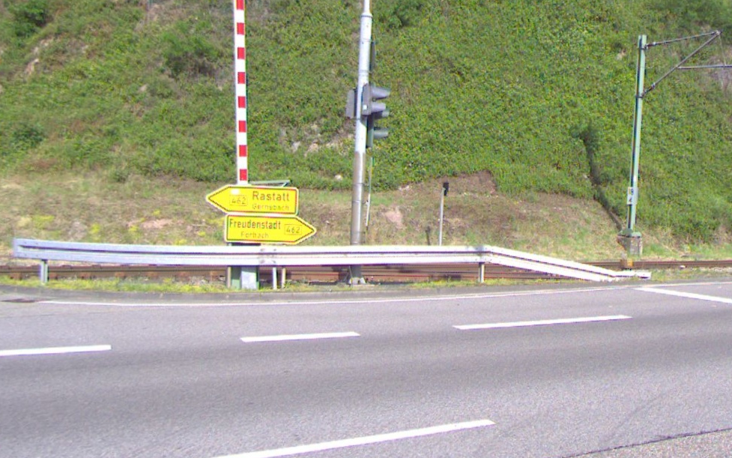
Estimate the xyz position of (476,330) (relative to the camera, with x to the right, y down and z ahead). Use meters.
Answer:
(1.36, 1.18, 8.95)

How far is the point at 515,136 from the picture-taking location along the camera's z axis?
30.2 m

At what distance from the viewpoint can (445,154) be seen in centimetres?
2910

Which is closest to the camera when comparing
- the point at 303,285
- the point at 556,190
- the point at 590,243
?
the point at 303,285

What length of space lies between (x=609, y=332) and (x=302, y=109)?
68.5 ft

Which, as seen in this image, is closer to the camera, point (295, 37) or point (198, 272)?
point (198, 272)

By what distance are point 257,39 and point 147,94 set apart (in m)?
5.19

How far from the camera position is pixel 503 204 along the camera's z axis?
26.6 meters

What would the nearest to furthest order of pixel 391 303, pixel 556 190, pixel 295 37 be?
pixel 391 303 < pixel 556 190 < pixel 295 37

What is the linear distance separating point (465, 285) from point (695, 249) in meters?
17.5

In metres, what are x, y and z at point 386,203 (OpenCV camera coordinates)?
(0.73, -0.84, 25.27)

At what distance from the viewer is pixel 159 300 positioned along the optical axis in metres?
11.0

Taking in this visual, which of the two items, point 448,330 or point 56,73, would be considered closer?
point 448,330

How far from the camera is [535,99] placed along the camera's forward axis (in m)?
32.2

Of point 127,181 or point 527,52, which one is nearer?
point 127,181

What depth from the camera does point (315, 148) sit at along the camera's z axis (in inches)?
1107

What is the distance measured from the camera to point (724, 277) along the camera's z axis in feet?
53.5

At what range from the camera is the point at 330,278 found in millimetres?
13445

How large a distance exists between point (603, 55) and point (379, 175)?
15069 millimetres

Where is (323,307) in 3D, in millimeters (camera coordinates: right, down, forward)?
(-578, 1054, 10441)

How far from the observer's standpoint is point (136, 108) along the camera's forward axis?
27.4m

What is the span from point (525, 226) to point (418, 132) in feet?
21.0

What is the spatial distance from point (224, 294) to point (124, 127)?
52.4ft
